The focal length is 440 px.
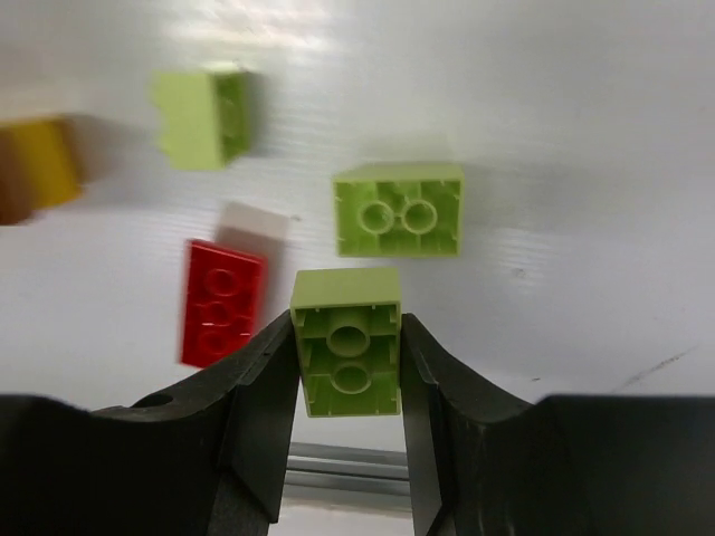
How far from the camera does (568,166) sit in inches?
6.71

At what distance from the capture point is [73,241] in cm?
20.1

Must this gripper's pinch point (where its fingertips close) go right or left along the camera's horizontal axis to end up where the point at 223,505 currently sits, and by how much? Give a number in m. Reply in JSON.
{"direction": "left", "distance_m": 0.017}

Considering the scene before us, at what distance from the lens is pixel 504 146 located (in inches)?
6.64

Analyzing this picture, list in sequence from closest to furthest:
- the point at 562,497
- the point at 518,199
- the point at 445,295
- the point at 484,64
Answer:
1. the point at 562,497
2. the point at 484,64
3. the point at 518,199
4. the point at 445,295

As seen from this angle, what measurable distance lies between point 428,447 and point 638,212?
0.154 metres

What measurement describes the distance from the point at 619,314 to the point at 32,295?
28.2 cm

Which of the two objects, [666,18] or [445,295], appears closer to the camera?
[666,18]

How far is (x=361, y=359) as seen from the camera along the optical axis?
0.432 ft

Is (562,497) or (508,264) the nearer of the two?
(562,497)

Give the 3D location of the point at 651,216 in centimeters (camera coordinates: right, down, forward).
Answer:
(11.6, -2.0, 17.7)

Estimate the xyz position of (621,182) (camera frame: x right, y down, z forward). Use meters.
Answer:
(0.100, -0.033, 0.172)

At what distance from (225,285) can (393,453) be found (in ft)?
0.461

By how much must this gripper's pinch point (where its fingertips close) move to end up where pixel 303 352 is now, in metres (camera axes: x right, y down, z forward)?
(-0.013, 0.007, -0.021)

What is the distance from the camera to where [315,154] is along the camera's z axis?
17.5 centimetres

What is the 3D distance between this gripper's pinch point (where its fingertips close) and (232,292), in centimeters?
6.1

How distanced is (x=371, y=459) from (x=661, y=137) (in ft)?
0.698

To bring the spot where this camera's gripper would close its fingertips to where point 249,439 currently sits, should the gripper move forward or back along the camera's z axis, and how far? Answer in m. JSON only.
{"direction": "back", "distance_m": 0.068}

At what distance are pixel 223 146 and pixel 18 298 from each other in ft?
0.499

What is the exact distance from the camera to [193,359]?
20.0cm

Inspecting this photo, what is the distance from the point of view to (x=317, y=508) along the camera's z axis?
26.3cm

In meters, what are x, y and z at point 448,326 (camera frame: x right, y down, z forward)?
(0.038, 0.029, 0.208)

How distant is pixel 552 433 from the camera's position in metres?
0.033

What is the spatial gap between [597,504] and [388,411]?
11.3 cm

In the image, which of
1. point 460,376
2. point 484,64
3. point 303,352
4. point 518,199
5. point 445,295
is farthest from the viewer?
point 445,295

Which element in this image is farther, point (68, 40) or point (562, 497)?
point (68, 40)

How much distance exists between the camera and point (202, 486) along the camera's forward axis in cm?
6.1
